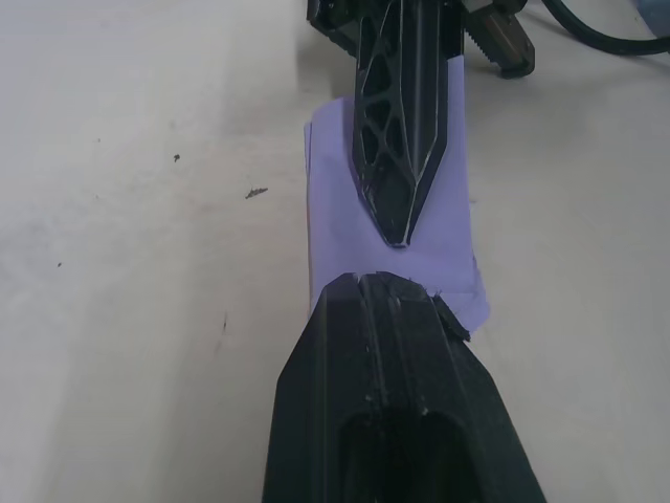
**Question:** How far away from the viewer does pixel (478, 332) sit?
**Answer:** As far as I can tell, pixel (478, 332) is 3.6 in from the camera.

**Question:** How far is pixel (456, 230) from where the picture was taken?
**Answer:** The camera sees pixel (456, 230) at a depth of 4.2 in.

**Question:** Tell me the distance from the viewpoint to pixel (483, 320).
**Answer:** From the viewpoint of this photo, pixel (483, 320) is 3.6 in away.

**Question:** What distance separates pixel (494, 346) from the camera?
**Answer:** Pixel (494, 346) lies at roughly 3.5 in from the camera.

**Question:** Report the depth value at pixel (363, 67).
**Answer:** Pixel (363, 67) appears at a camera distance of 4.5 in.

